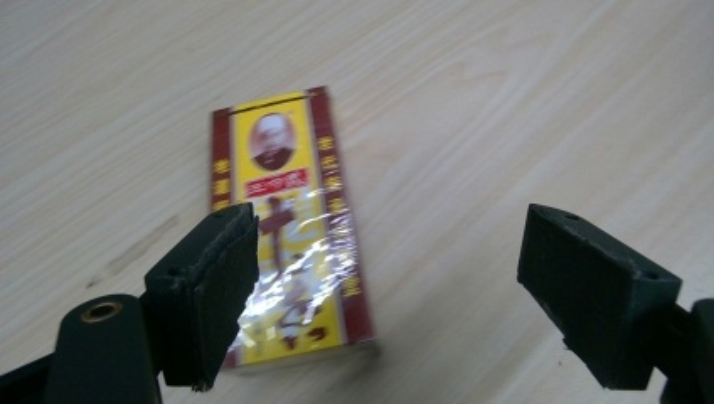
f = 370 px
In this image, which is closer: the point at (233, 24) or the yellow-and-maroon cellophane-wrapped box @ (290, 234)?
The yellow-and-maroon cellophane-wrapped box @ (290, 234).
In this image, which is closer: the point at (78, 238) or the point at (538, 342)?
The point at (538, 342).
In this image, which is closer: the point at (283, 101) or the point at (463, 318)?
The point at (463, 318).
What's the camera depth reading for the point at (310, 159)? A rough figure will do.
164 millimeters.
how far between the yellow-and-maroon cellophane-wrapped box @ (290, 234) and the point at (78, 238)
A rough figure will do.
123 millimeters.
